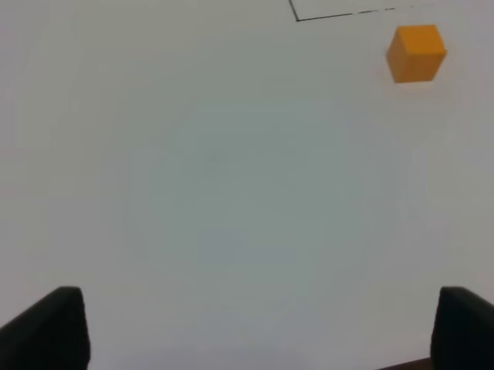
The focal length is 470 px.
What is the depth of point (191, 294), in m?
0.33
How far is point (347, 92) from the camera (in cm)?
44.4
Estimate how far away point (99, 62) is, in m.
0.46
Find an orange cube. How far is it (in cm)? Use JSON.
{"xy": [416, 52], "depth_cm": 42.6}
